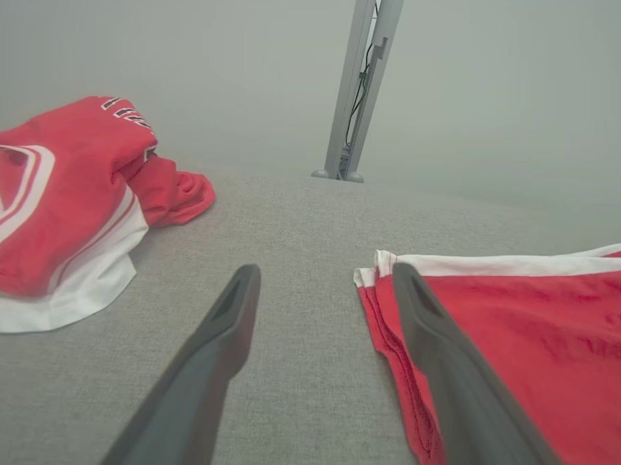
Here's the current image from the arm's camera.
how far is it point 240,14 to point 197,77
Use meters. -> Approximately 0.131 meters.
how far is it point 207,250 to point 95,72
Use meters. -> Approximately 0.521 meters.
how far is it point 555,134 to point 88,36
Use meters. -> Approximately 0.871 meters.
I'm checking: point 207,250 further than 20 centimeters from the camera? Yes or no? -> Yes.
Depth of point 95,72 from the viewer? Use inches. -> Approximately 23.1 inches.
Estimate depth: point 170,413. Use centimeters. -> Approximately 6.1 centimeters.
